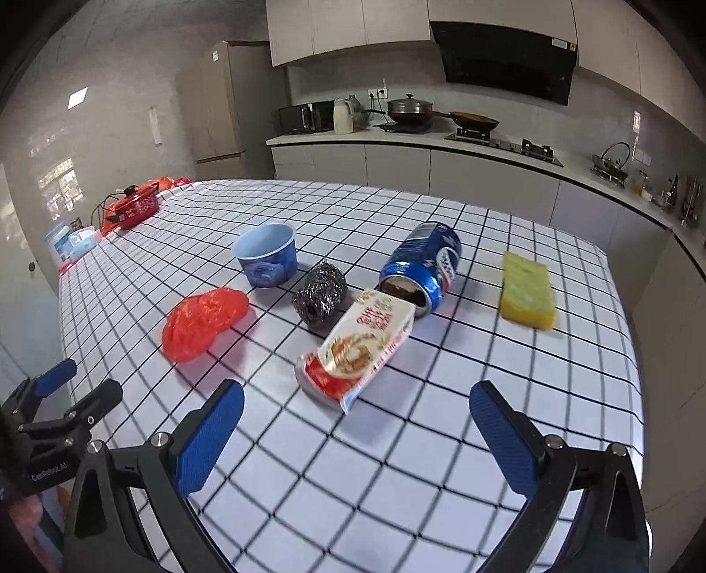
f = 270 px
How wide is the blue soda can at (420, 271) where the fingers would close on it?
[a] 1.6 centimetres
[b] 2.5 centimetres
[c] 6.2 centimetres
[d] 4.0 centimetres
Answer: c
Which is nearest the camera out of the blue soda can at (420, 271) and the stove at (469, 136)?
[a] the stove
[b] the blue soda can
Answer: b
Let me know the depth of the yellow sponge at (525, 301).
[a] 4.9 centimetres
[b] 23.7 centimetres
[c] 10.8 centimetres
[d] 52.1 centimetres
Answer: b
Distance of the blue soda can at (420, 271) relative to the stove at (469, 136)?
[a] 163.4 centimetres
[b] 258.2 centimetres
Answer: a
